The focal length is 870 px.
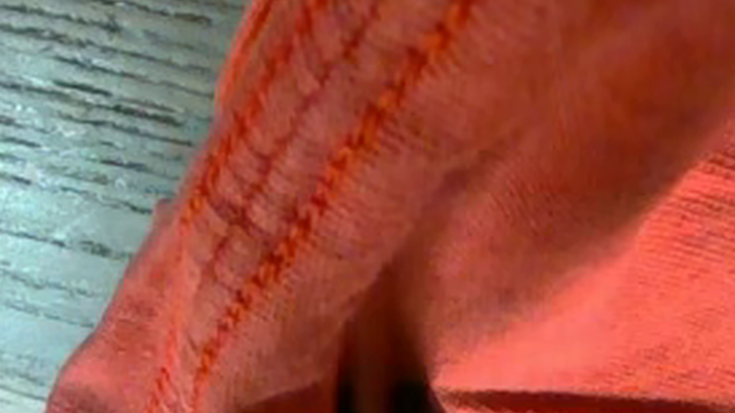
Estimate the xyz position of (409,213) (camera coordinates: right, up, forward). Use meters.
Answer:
(0.004, 0.000, 0.079)

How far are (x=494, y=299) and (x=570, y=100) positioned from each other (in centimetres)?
2.3

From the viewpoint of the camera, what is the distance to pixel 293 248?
3.20 inches

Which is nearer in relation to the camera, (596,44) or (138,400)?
(596,44)

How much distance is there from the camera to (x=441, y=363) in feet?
0.305

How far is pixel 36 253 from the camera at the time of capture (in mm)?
105

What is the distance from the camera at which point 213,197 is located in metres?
0.084

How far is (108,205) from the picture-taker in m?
0.098

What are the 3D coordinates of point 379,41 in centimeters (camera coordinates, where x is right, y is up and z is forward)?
(0.1, 1.4, 7.0)

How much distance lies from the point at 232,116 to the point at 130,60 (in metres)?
0.014

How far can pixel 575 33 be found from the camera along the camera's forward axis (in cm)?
6.7

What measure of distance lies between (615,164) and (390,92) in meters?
0.021

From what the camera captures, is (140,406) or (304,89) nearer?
(304,89)

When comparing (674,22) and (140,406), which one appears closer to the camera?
(674,22)

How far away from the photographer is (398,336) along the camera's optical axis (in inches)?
3.52

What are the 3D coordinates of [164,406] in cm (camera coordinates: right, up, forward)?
(-2.3, -2.3, 10.4)

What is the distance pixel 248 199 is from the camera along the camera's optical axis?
0.268 feet

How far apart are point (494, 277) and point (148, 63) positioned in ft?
0.131

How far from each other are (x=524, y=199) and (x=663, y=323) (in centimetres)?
2.0

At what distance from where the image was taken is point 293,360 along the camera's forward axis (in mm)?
87
